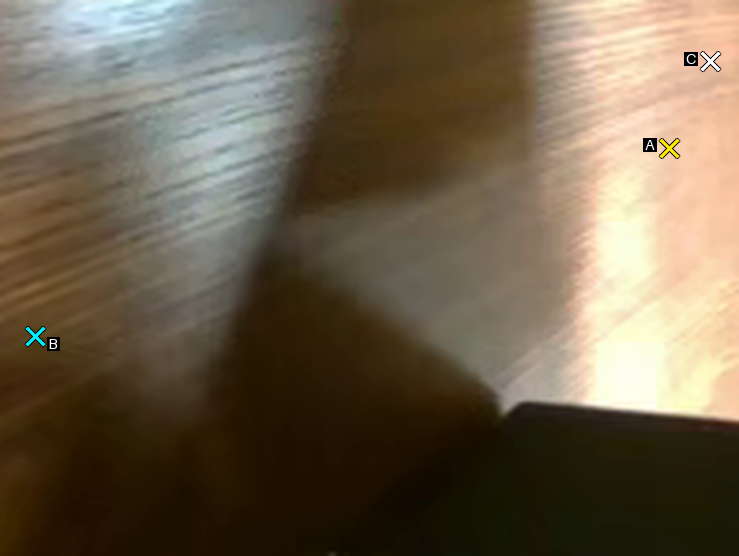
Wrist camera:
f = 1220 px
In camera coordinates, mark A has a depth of 40.1 centimeters.
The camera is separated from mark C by 43.7 centimeters.
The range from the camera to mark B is 18.0 centimeters.
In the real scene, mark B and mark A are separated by 27.1 centimeters, point to point.
